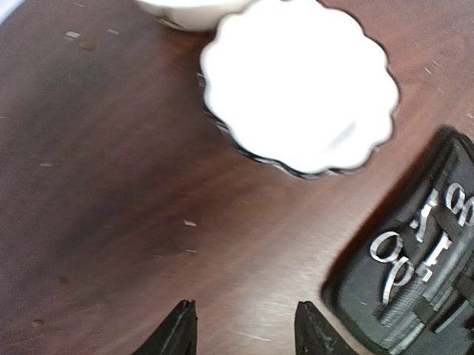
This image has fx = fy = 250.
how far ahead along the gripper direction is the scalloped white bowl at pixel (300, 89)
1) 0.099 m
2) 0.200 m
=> 1
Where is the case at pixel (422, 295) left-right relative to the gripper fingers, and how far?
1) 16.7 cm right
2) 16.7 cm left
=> 1
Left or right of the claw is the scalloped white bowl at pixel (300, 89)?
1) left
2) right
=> 2
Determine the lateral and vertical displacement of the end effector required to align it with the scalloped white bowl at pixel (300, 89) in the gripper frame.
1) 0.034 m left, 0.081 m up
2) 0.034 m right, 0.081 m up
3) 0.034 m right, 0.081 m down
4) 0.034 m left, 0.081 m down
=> 2
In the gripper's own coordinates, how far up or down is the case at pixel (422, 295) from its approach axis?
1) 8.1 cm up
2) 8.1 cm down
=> 2
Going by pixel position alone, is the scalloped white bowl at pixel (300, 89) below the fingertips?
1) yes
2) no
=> 2
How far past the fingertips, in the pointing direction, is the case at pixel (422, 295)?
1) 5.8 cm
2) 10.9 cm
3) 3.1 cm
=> 1
